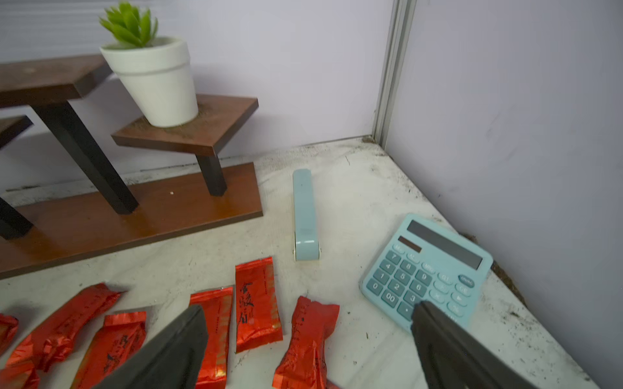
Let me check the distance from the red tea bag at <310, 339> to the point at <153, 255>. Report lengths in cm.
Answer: About 27.8cm.
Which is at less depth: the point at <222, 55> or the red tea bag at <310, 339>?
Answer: The red tea bag at <310, 339>.
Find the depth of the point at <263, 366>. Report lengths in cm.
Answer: About 24.3cm.
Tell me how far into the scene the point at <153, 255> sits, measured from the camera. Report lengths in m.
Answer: About 0.347m.
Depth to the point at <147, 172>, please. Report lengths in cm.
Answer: About 49.7cm.
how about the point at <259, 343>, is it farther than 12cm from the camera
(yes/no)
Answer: Yes.
